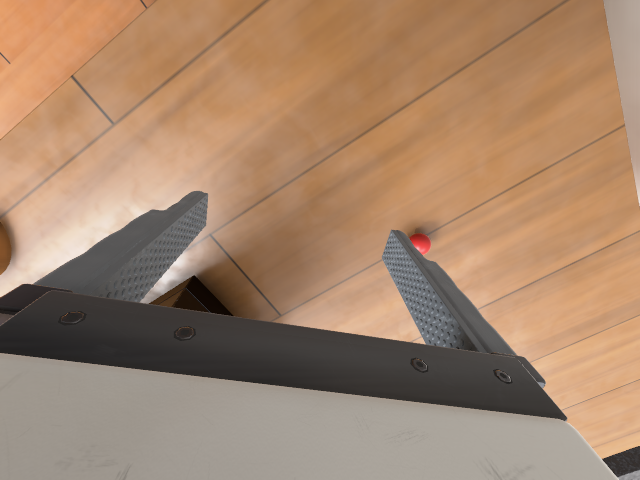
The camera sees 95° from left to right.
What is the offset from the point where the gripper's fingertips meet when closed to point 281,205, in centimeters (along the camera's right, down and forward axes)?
(-2.9, -2.9, 11.7)

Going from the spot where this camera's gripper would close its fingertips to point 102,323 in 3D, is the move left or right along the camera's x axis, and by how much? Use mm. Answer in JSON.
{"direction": "left", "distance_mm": 35}

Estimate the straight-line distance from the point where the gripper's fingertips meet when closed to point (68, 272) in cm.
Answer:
13.4

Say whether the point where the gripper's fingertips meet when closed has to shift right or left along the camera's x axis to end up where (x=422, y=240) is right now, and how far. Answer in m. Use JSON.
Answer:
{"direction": "right", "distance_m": 0.129}

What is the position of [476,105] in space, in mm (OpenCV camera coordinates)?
(156, -134, 290)

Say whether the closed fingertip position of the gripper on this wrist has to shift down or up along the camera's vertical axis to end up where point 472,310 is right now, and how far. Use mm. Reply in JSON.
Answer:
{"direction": "down", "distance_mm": 40}

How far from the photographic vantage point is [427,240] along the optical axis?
1.070 feet

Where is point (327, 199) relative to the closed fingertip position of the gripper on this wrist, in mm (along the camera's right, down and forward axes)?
(22, -36, 116)

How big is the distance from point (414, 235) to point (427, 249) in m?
0.021

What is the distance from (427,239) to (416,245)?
14mm

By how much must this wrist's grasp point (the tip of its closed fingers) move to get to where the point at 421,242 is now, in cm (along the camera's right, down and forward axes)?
(12.7, 1.2, 11.7)

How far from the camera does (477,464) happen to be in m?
0.054

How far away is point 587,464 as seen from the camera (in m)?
0.059

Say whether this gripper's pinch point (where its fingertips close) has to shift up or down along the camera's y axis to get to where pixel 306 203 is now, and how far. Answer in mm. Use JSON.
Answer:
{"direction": "up", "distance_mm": 32}

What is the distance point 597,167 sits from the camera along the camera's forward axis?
0.321m

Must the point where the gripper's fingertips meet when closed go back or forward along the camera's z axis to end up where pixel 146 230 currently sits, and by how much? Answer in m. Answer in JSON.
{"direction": "back", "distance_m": 0.079}

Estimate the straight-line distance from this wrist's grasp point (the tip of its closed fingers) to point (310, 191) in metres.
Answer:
0.120

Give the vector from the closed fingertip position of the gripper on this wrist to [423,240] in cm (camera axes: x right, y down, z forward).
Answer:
(13.0, 1.0, 11.7)

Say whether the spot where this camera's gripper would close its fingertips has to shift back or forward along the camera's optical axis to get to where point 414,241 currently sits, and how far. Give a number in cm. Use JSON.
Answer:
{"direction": "forward", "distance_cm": 12.1}

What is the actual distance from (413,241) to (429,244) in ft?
0.058
